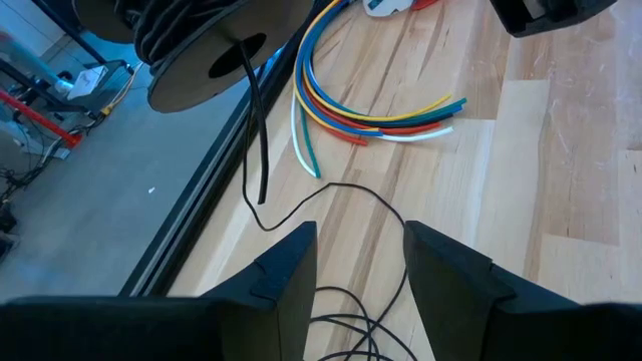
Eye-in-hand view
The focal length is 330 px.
- What is the distance between the camera and the spot at pixel (32,75) (metres)? Tell me briefly.
- Around 2.76m.
- Assess if the spot at pixel (322,205) is at a larger distance from the camera than the spot at pixel (64,88). (yes/no)
- No.
- What's the distance from my viewpoint to the spot at pixel (313,339) (metres)? Tell me briefly.
- I'd say 0.26m.
- For the log: distance between the spot at pixel (32,75) and the spot at pixel (31,191) (metres)? Tell me briefly.
- ~1.17m
- Which is the closer of the two, the spot at pixel (59,271) or the spot at pixel (31,191)? Tell me briefly.
- Closer: the spot at pixel (59,271)
- If you stretched a string from the spot at pixel (64,88) straight to the spot at pixel (59,271), how long would it be (metres)? Tell me briefly.
- Straight line: 1.88m.
- Any idea how far the spot at pixel (322,205) is from the spot at pixel (313,339) (metres)? Tell me briefly.
- It comes to 0.12m.
- depth of the spot at pixel (536,257)
[metres] Tell me briefly.
- Roughly 0.23m.
